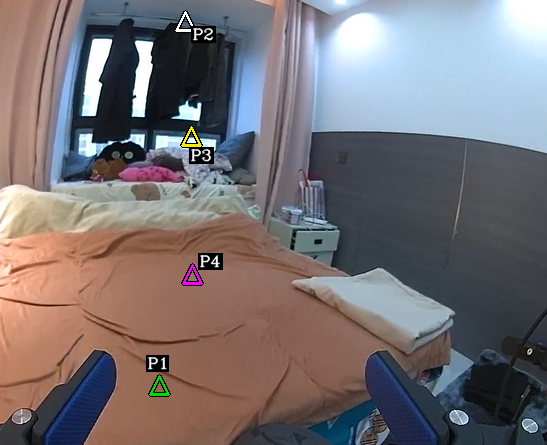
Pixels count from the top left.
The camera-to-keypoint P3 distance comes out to 268cm.
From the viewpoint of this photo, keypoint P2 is 211cm away.
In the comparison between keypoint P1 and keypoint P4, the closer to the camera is keypoint P1.
